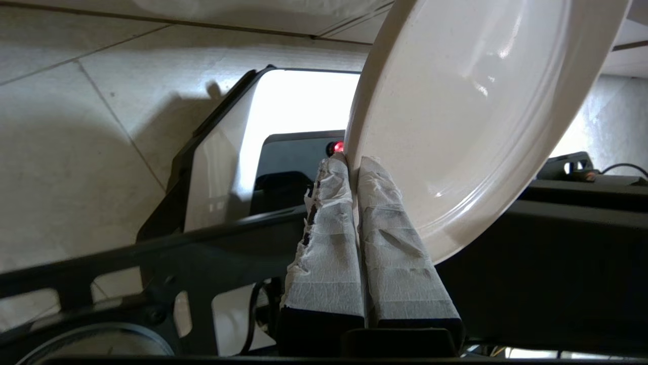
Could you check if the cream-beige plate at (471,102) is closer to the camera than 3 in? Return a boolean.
false
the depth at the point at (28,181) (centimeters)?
49.9 cm
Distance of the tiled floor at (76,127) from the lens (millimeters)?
517 mm
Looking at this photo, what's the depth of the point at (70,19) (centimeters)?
49.0 cm
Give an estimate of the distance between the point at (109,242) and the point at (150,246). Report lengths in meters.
0.461 m
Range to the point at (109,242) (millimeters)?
576 mm
